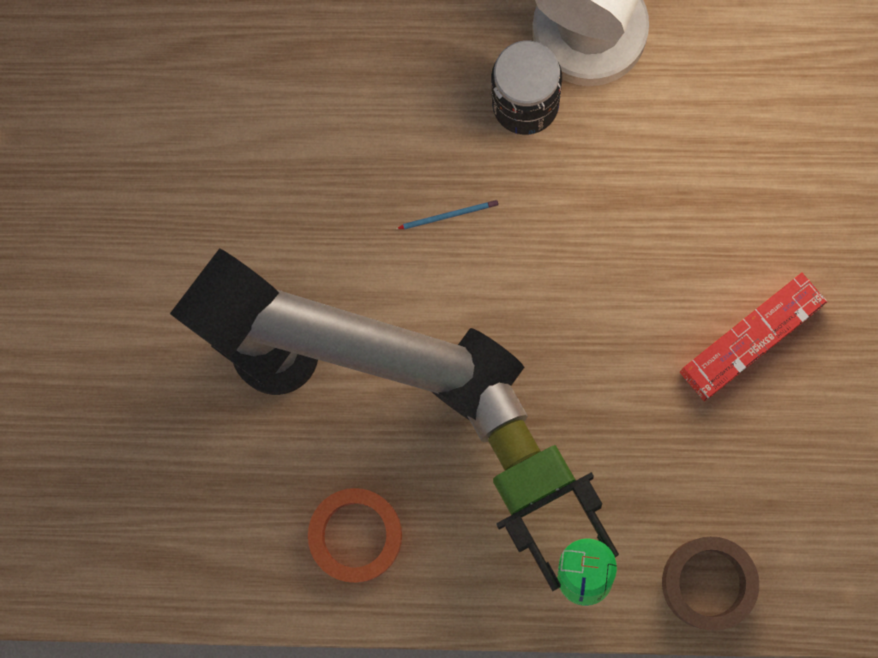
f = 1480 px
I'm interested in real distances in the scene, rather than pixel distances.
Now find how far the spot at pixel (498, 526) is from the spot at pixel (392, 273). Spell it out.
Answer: thirty-six centimetres
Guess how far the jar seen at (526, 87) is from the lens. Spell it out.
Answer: one hundred seventy-three centimetres
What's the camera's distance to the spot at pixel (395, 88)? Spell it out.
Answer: one hundred eighty-six centimetres
